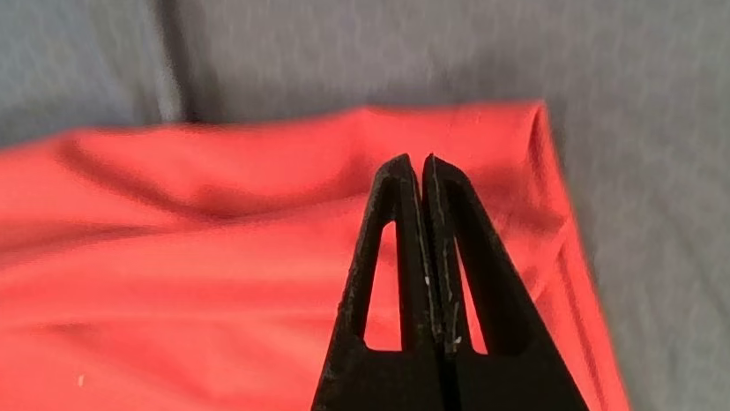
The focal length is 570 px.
Is it the point at column 158, row 280 or pixel column 648, row 176 that's closer to the camera? Reply in plain English.
Pixel column 648, row 176 is in front.
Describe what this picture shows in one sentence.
A black two-fingered gripper is positioned over a wrinkled red cloth lying on a grey patterned fabric surface.
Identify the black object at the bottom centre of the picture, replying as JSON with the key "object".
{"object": "robot gripper"}
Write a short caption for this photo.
Gripper above red cloth
